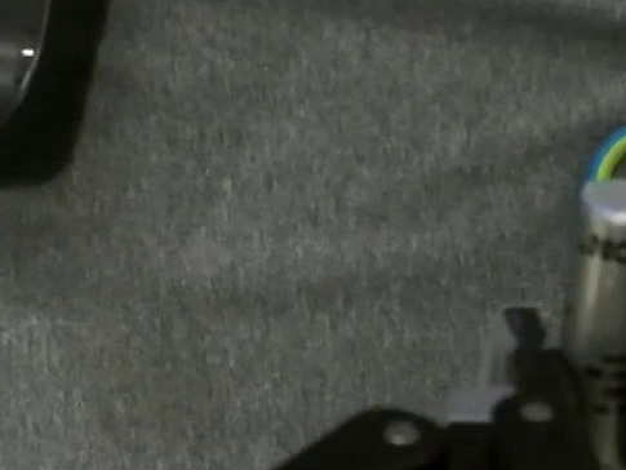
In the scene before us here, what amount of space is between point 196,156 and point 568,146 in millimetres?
121

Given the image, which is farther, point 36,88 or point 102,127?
point 102,127

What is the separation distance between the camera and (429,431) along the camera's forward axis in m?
0.121

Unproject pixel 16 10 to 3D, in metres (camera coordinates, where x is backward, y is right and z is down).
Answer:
(-0.284, -0.083, -0.064)

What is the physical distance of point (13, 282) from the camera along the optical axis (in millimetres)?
324

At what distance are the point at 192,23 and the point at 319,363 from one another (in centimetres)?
11.9

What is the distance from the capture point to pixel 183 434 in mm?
310

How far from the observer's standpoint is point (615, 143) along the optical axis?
28.3 centimetres

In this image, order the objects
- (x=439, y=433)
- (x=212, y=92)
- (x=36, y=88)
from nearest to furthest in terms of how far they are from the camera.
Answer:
1. (x=439, y=433)
2. (x=36, y=88)
3. (x=212, y=92)

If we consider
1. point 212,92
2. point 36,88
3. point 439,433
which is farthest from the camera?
point 212,92

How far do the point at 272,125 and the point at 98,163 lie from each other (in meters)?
0.059

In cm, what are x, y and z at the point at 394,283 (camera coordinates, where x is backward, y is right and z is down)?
(-30.2, 2.6, 1.6)

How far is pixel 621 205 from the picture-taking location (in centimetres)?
14.0

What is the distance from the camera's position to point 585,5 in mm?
291

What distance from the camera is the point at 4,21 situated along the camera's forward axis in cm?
28.3

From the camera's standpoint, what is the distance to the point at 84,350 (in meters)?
0.318

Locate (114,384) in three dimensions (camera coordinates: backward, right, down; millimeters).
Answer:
(-315, -64, 49)

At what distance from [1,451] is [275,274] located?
10.6 centimetres

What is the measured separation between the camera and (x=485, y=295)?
0.296 meters

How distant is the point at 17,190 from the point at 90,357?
60mm

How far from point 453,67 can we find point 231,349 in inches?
4.56

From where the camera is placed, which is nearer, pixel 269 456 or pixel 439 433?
pixel 439 433
